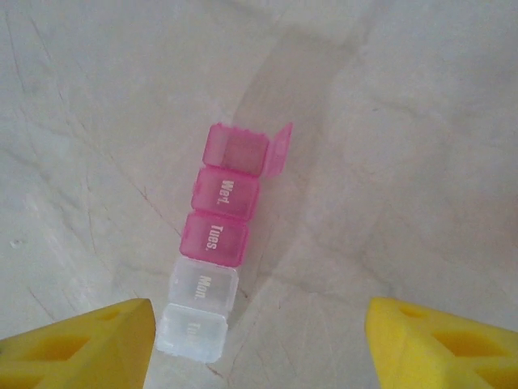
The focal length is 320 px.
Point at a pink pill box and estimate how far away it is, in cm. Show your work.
Position in the image: (214, 239)
Endpoints: (183, 231), (245, 247)
Size in the image = sqrt((245 - 183)^2 + (247 - 231)^2) = 64 px
Actual size ≈ 4.0 cm
Distance = focal length * actual size / size in the image = 320 * 4.0 / 64 = 20.0 cm
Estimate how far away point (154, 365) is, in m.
0.210
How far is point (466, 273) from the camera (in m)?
0.217
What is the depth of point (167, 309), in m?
0.193
